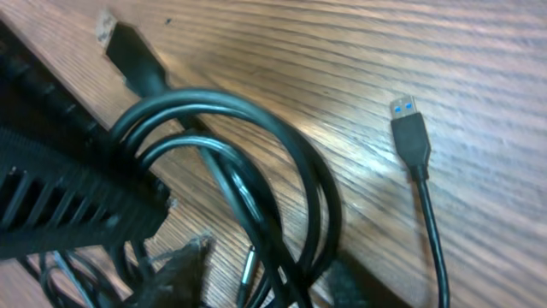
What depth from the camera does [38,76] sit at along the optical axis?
73 millimetres

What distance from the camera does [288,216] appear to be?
0.176 meters

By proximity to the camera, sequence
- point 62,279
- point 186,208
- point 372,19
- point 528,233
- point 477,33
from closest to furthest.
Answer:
point 528,233 → point 477,33 → point 372,19 → point 186,208 → point 62,279

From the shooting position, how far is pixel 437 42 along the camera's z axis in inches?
6.27

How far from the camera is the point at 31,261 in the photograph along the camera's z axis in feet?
0.859

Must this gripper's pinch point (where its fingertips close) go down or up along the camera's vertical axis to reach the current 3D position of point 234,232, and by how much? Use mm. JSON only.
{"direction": "down", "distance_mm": 19}

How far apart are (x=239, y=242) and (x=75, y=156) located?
0.134m

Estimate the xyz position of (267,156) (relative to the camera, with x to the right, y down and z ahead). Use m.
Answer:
(-0.002, 0.002, 0.188)

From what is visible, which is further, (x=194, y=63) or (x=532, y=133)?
(x=194, y=63)

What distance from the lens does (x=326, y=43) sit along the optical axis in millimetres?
184

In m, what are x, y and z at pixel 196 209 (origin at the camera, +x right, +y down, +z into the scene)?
(-0.055, 0.041, 0.203)

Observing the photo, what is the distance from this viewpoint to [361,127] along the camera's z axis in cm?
16.8

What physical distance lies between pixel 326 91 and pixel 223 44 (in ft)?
0.307

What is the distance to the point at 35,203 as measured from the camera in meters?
0.072

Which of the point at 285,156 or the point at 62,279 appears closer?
the point at 285,156

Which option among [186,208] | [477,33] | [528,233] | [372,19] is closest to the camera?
[528,233]

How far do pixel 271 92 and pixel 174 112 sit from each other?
116 millimetres

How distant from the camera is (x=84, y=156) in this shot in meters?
0.071

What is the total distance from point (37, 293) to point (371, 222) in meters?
0.301

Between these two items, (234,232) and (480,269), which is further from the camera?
(234,232)

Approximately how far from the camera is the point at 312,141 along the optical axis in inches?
7.00

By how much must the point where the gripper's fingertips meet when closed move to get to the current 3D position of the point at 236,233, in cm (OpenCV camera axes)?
(-2.3, 2.0, 9.3)

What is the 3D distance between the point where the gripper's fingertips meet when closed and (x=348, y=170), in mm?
89

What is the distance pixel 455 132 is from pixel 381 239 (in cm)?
7.1

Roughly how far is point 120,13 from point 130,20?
0.019 m

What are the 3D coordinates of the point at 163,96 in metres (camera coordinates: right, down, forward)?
(-0.033, -0.017, 0.084)

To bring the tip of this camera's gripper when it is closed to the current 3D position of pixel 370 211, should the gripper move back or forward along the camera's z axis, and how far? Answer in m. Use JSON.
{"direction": "forward", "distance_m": 0.064}
